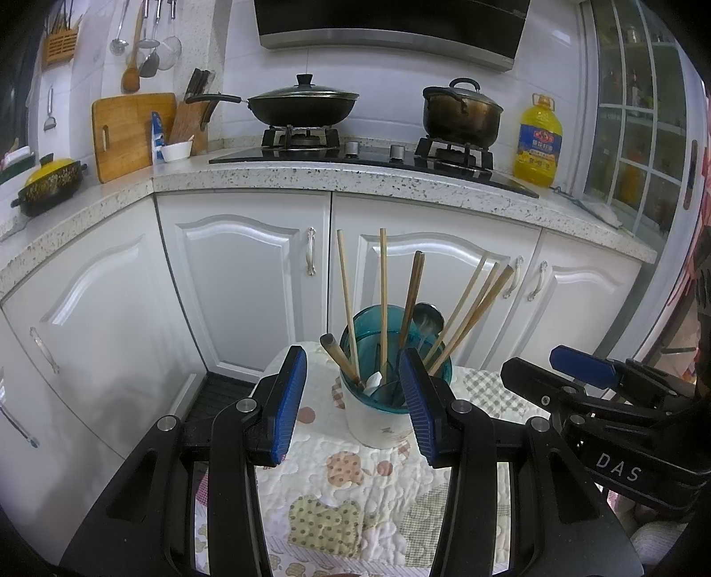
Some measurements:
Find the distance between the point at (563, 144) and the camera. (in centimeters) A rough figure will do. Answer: 77 centimeters
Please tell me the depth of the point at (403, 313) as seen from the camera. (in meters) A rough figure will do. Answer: 0.30 meters
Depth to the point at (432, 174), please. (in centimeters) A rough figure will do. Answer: 49 centimeters
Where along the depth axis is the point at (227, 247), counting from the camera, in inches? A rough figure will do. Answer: 23 inches
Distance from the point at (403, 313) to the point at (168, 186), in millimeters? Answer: 563 millimeters
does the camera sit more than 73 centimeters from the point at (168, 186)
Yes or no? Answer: no
